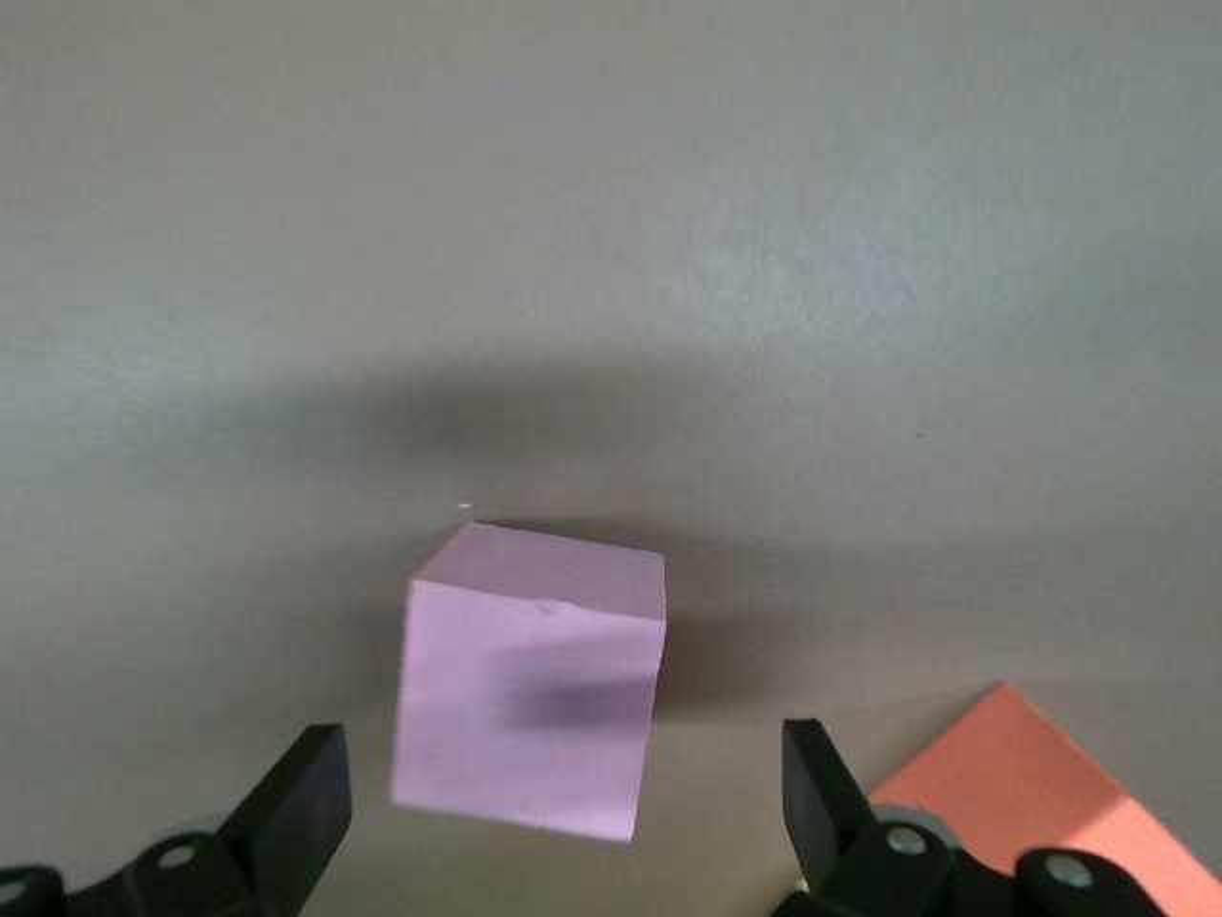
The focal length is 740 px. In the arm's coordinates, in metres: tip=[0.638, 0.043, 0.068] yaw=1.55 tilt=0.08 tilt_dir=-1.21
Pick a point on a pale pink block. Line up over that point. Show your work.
Pale pink block: at (537, 631)
Going straight down, the gripper lands at: (574, 703)
Gap right in the picture ≈ -0.008 m
Gap up in the picture ≈ 0.018 m
Picture right, in the arm's axes = (cos(yaw), sin(yaw)) = (cos(1.55), sin(1.55)) = (0.021, 1.000)
Picture up, in the arm's axes = (-sin(yaw), cos(yaw)) = (-1.000, 0.021)
Move = gap right × picture right + gap up × picture up = -0.008 × (0.021, 1.000) + 0.018 × (-1.000, 0.021) = (-0.018, -0.008) m
Goal = tip + move = (0.638, 0.043) + (-0.018, -0.008) = (0.620, 0.035) m
Length of the move = √((-0.018)² + (-0.008)²) = 0.01970 m
Lined up before the move (within 0.02 m)? 0.01970 < 0.02, so yes
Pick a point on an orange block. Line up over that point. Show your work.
Orange block: at (1003, 774)
Going straight down, the gripper lands at: (574, 703)
Gap right in the picture ≈ 0.116 m
Gap up in the picture ≈ -0.034 m
Picture right, in the arm's axes = (cos(yaw), sin(yaw)) = (cos(1.55), sin(1.55)) = (0.021, 1.000)
Picture up, in the arm's axes = (-sin(yaw), cos(yaw)) = (-1.000, 0.021)
Move = gap right × picture right + gap up × picture up = 0.116 × (0.021, 1.000) + (-0.034) × (-1.000, 0.021) = (0.036, 0.115) m
Goal = tip + move = (0.638, 0.043) + (0.036, 0.115) = (0.674, 0.158) m
Length of the move = √(0.036² + 0.115²) = 0.121 m
Lined up before the move (within 0.02 m)? 0.121 ≥ 0.02, so no
